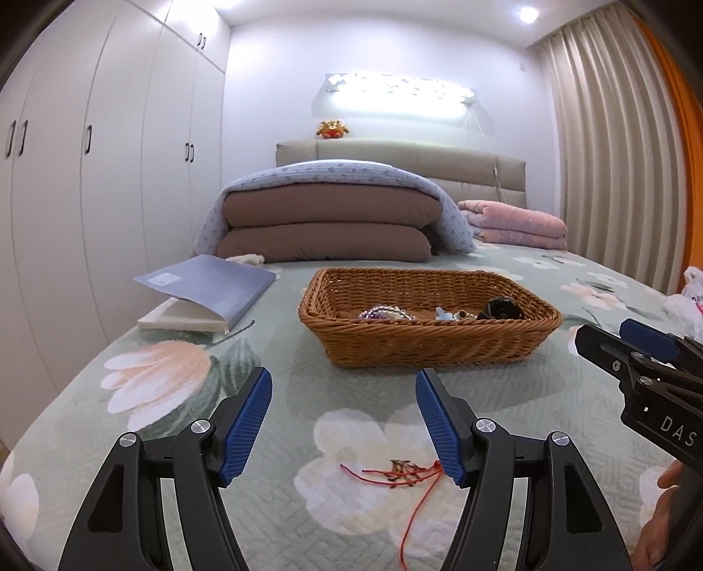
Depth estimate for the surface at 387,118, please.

166.2 centimeters.

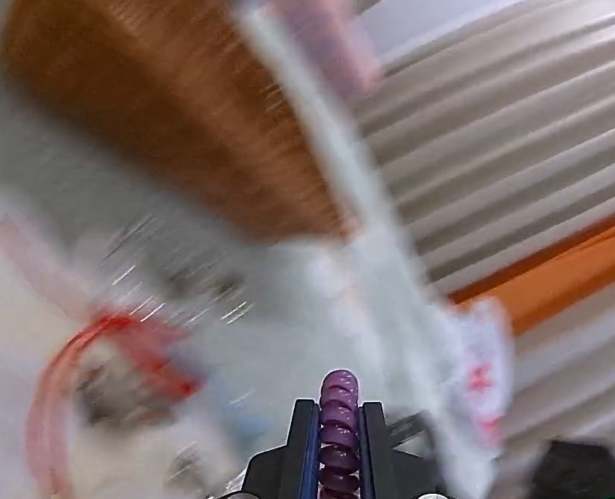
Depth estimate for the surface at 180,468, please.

15.7 centimeters.

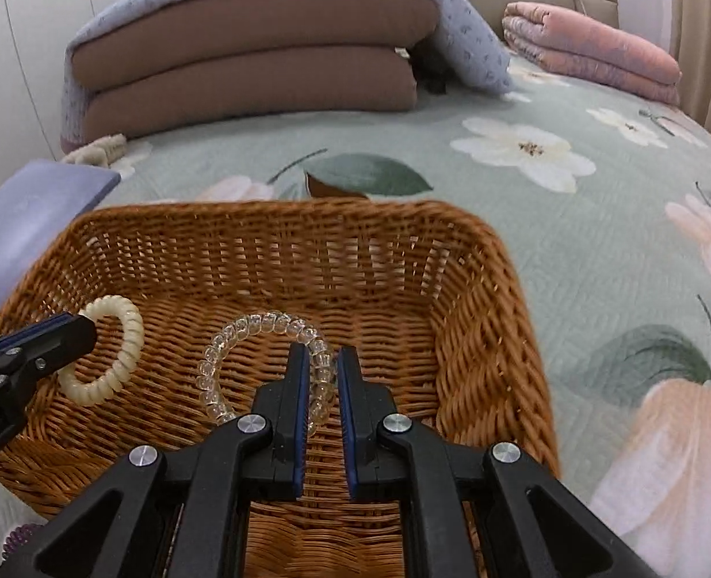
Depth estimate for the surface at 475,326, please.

15.5 centimeters.

